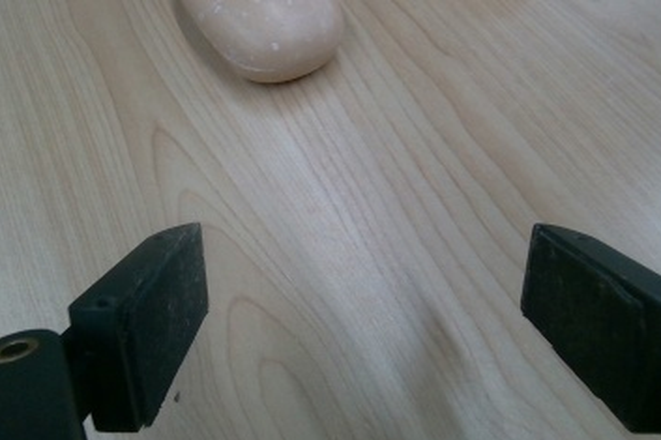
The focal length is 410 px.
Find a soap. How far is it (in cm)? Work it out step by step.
Position in the image: (274, 36)
Endpoints: (210, 41), (337, 41)
Size in the image = 337 - 210 = 127 px
Actual size ≈ 5.0 cm
Distance from the camera = focal length * actual size / size in the image = 410 * 5.0 / 127 = 16.1 cm
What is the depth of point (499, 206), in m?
0.152
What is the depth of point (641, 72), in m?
0.185
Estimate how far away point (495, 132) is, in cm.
16.6
